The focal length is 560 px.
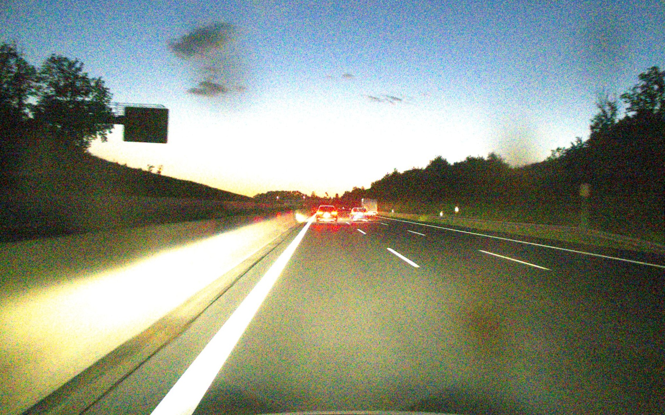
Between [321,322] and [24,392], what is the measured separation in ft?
13.1

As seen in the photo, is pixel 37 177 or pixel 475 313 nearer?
pixel 475 313

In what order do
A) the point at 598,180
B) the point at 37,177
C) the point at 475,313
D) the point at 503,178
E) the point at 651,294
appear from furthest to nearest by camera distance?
1. the point at 503,178
2. the point at 37,177
3. the point at 598,180
4. the point at 651,294
5. the point at 475,313

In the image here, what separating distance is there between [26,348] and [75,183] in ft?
204

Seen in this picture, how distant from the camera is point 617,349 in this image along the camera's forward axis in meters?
6.27

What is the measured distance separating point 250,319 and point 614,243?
76.2 feet

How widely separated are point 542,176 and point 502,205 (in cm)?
942

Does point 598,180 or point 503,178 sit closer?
point 598,180

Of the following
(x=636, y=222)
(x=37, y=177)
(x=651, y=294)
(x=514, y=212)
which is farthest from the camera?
(x=37, y=177)

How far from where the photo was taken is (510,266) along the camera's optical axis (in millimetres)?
14939

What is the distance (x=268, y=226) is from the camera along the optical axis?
81.8 ft

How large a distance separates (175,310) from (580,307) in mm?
6290

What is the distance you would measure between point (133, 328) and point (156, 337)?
0.29 m

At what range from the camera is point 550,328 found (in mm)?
7287

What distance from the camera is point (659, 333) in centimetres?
705

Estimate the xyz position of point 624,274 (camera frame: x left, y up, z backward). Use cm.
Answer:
(-711, -166, -1387)

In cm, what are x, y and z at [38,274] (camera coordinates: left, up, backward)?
(254, -57, -475)

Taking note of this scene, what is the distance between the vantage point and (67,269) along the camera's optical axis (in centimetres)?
527

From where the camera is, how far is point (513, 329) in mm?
7292

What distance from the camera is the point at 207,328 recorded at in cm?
699

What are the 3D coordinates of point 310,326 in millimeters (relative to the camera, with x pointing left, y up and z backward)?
(357, -1514, -7264)

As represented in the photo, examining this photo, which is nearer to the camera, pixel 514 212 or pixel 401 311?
pixel 401 311

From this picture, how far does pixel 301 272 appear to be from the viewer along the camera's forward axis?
1320 centimetres
